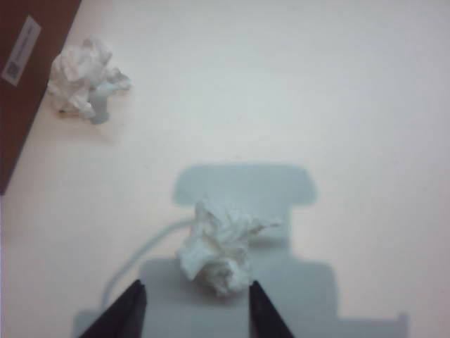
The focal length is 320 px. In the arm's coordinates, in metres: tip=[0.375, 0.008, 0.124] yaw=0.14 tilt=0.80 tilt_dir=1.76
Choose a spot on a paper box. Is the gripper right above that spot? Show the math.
Paper box: at (28, 84)
Going straight down, the gripper lands at: (218, 275)
Offset right in the picture ~ -0.126 m
Offset up in the picture ~ 0.112 m
Picture right, in the arm's axes = (cos(yaw), sin(yaw)) = (cos(0.14), sin(0.14)) = (0.990, 0.140)
Picture up, in the arm's axes = (-sin(yaw), cos(yaw)) = (-0.140, 0.990)
Move = offset right * picture right + offset up * picture up = -0.126 * (0.990, 0.140) + 0.112 * (-0.140, 0.990) = (-0.140, 0.093) m
New position = tip + move = (0.375, 0.008) + (-0.140, 0.093) = (0.235, 0.101) m
Distance to move = sqrt((-0.140)**2 + 0.093**2) = 0.168 m
Lined up (within 0.02 m)? 0.168 >= 0.02, so no
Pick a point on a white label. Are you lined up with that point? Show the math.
White label: at (21, 51)
Going straight down, the gripper lands at: (218, 275)
Offset right in the picture ~ -0.122 m
Offset up in the picture ~ 0.125 m
Picture right, in the arm's axes = (cos(yaw), sin(yaw)) = (cos(0.14), sin(0.14)) = (0.990, 0.140)
Picture up, in the arm's axes = (-sin(yaw), cos(yaw)) = (-0.140, 0.990)
Move = offset right * picture right + offset up * picture up = -0.122 * (0.990, 0.140) + 0.125 * (-0.140, 0.990) = (-0.138, 0.107) m
New position = tip + move = (0.375, 0.008) + (-0.138, 0.107) = (0.237, 0.115) m
Distance to move = sqrt((-0.138)**2 + 0.107**2) = 0.175 m
Lined up (within 0.02 m)? 0.175 >= 0.02, so no
